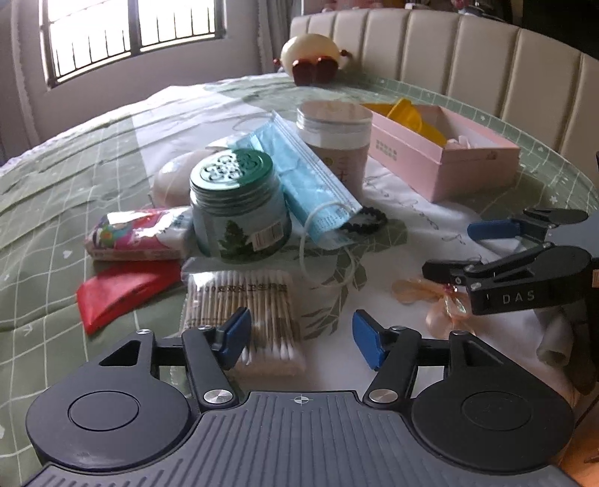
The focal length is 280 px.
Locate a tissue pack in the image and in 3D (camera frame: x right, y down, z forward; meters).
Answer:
(134, 233), at (-0.145, -0.012, 0.214)

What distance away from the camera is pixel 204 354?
0.264ft

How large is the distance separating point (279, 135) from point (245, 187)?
112mm

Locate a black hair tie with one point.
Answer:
(364,219)

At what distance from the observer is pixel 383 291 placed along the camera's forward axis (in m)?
0.201

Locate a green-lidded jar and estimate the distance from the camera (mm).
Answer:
(236,209), 190 mm

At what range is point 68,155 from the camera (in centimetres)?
49.3

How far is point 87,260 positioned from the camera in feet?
0.733

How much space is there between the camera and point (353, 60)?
884 millimetres

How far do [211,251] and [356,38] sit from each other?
1.030 metres

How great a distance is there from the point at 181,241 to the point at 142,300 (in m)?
0.058

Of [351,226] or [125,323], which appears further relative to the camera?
[351,226]

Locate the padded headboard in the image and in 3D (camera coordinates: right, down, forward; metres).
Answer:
[468, 56], at (0.458, -0.527, 0.534)

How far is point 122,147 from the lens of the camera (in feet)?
1.547

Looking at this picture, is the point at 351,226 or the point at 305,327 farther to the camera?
the point at 351,226

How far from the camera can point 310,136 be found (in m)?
0.240

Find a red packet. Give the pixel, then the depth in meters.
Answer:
(123, 292), 0.187 meters

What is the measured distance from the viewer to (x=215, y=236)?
0.202 m

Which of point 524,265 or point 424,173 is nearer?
point 524,265

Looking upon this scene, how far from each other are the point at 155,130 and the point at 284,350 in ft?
1.940

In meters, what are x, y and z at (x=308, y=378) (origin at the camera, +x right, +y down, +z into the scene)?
(0.004, 0.077, 0.154)

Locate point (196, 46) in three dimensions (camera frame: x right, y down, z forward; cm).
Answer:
(-74.3, -142.9, 151.4)

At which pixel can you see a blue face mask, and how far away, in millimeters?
(303,172), 239 millimeters
